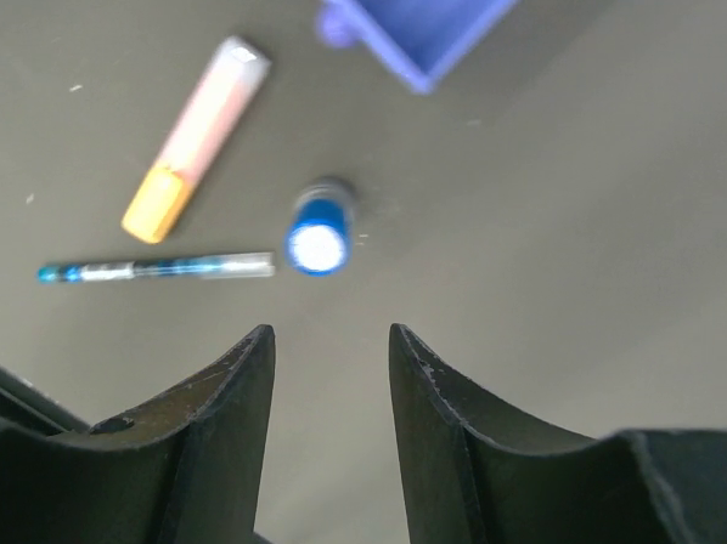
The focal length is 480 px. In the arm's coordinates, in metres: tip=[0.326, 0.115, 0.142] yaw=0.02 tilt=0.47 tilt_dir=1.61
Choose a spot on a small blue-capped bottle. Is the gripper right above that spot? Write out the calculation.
Small blue-capped bottle: pixel (320, 245)
Spot straight below the gripper: (333, 259)
Error right in the image ≈ -0.006 m
Error up in the image ≈ 0.006 m
Image right, in the arm's axes = (cos(yaw), sin(yaw)) = (cos(0.02), sin(0.02)) = (1.000, 0.020)
Image up, in the arm's axes = (-sin(yaw), cos(yaw)) = (-0.020, 1.000)
Move = error right × image right + error up × image up = -0.006 × (1.000, 0.020) + 0.006 × (-0.020, 1.000) = (-0.006, 0.006) m
Target = tip + move = (0.326, 0.115) + (-0.006, 0.006) = (0.320, 0.121) m
Length of the move = √((-0.006)² + 0.006²) = 0.008 m
Lined up (within 0.02 m)? 0.008 < 0.02, so yes
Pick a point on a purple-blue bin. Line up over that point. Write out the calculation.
Purple-blue bin: pixel (420, 23)
Spot straight below the gripper: (333, 259)
Error right in the image ≈ 0.038 m
Error up in the image ≈ 0.098 m
Image right, in the arm's axes = (cos(yaw), sin(yaw)) = (cos(0.02), sin(0.02)) = (1.000, 0.020)
Image up, in the arm's axes = (-sin(yaw), cos(yaw)) = (-0.020, 1.000)
Move = error right × image right + error up × image up = 0.038 × (1.000, 0.020) + 0.098 × (-0.020, 1.000) = (0.036, 0.099) m
Target = tip + move = (0.326, 0.115) + (0.036, 0.099) = (0.362, 0.214) m
Length of the move = √(0.036² + 0.099²) = 0.105 m
Lined up before the move (within 0.02 m)? 0.105 ≥ 0.02, so no
